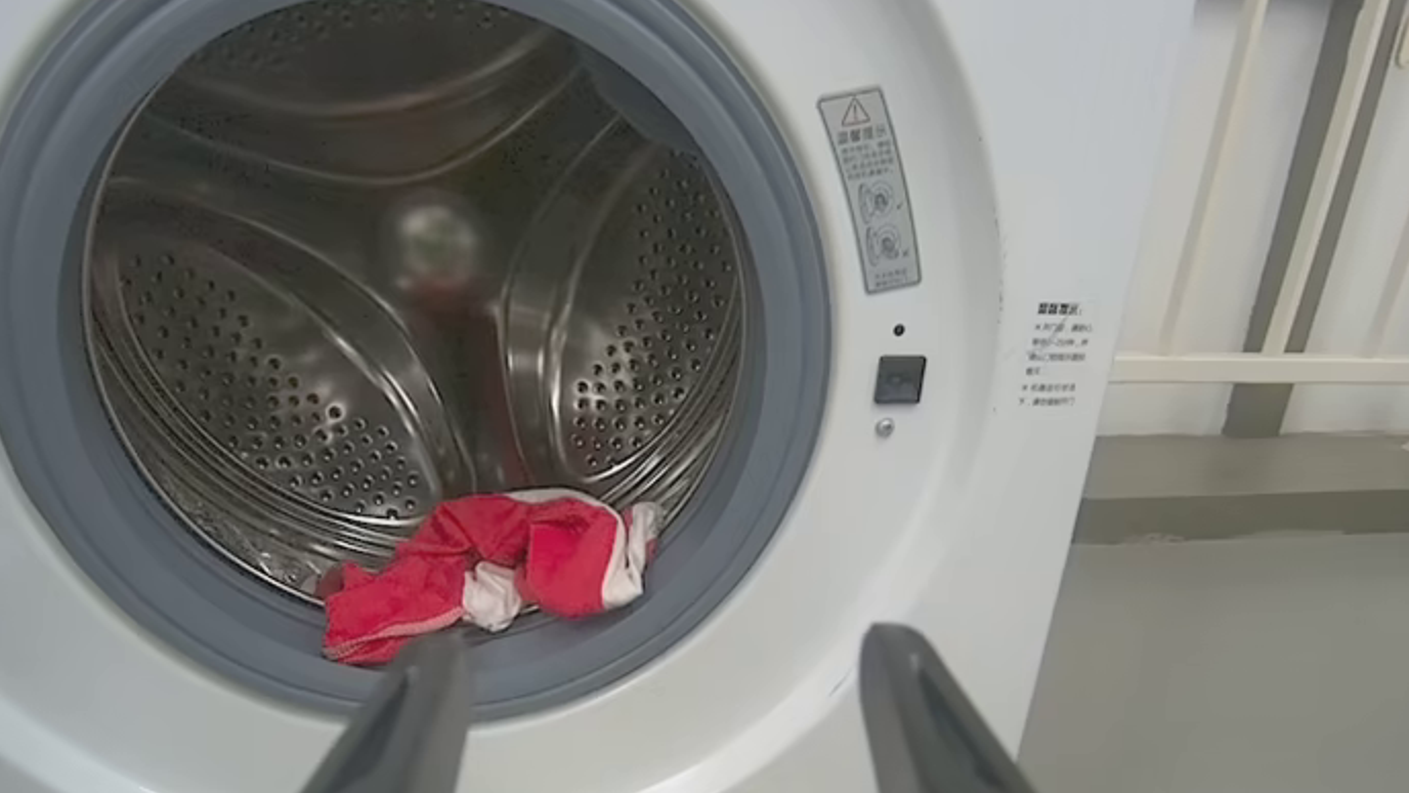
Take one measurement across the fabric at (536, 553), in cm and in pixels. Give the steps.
Physical size: about 16.1 cm
Edges: (327, 602), (656, 526)
Apparent size = sqrt((656 - 327)^2 + (602 - 526)^2) = 338 px
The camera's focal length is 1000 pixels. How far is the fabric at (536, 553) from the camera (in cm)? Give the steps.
Depth = focal length * physical size / apparent size = 1000 * 16.1 / 338 = 47.6 cm
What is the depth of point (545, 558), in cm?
49.5
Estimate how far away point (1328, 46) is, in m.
1.355
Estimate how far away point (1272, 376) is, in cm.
148.6
